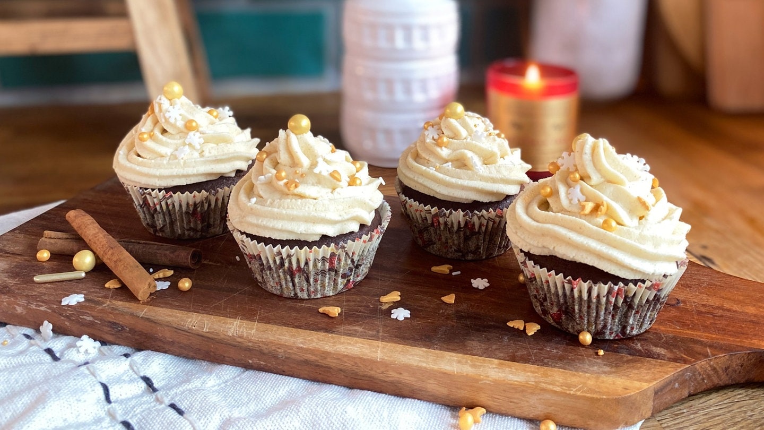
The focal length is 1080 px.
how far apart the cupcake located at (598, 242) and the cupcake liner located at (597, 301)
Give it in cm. About 2.7 cm.
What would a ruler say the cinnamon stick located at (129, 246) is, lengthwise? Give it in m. That's around 0.077 m.
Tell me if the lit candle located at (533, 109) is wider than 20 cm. no
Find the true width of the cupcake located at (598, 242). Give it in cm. I'd put it at 7.3 cm.
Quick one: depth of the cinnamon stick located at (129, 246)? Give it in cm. I'd estimate 51.8 cm.
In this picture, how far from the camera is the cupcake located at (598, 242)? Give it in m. Approximately 0.445 m.
